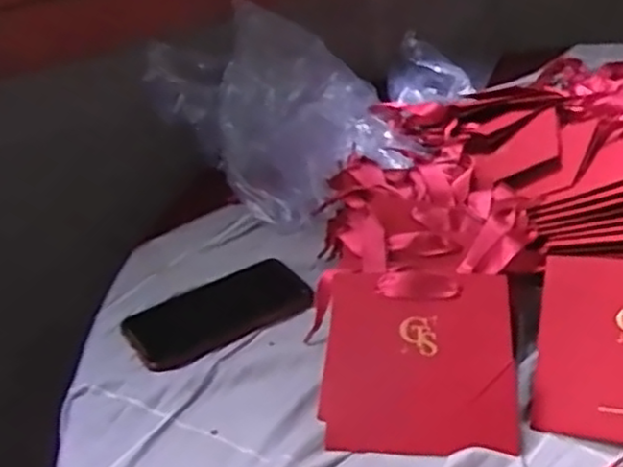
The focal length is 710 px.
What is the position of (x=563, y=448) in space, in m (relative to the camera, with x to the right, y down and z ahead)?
(0.185, 0.158, 0.516)

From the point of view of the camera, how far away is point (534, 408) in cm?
53.4

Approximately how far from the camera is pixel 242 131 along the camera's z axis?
79.9cm

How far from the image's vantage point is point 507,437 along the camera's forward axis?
50.9 centimetres

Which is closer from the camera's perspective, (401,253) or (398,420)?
(398,420)

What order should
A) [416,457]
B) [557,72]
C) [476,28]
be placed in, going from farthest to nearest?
[476,28] > [557,72] > [416,457]

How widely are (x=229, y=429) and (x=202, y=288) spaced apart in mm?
173

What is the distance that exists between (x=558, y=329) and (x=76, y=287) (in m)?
0.662

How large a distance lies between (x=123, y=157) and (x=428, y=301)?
1.473ft

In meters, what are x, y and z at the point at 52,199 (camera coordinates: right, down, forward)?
(-0.307, -0.040, 0.858)

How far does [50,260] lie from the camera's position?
3.005 ft

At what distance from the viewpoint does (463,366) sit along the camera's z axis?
0.528 metres

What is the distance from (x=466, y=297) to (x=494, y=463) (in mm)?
126

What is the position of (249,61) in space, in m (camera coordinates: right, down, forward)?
(-0.072, -0.199, 0.839)

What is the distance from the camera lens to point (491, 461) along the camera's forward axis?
1.627 feet

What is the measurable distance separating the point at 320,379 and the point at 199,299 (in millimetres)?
156

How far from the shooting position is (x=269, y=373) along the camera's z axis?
0.587m

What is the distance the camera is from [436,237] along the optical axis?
0.614 metres

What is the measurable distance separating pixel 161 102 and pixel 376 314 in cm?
42.6

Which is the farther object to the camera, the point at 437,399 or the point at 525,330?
the point at 525,330

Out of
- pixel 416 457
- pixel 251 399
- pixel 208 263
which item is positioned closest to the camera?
pixel 416 457

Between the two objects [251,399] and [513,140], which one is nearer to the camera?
[251,399]

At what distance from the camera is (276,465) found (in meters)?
0.495
